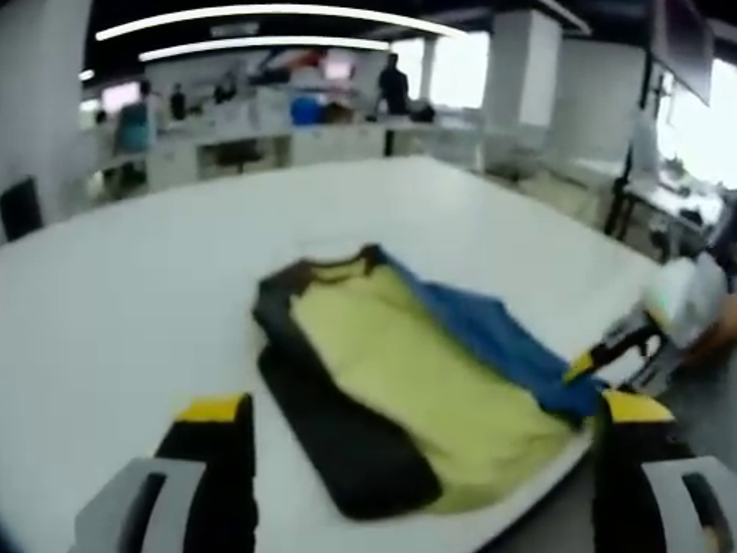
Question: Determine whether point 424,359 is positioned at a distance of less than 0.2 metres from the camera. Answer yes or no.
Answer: no

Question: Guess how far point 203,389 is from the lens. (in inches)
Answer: 12.6 inches

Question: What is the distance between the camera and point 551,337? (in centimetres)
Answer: 39.3 centimetres

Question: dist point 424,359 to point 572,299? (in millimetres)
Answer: 304 millimetres

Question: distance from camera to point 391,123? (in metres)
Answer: 2.661 metres

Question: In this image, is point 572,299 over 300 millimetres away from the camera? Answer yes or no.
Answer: yes

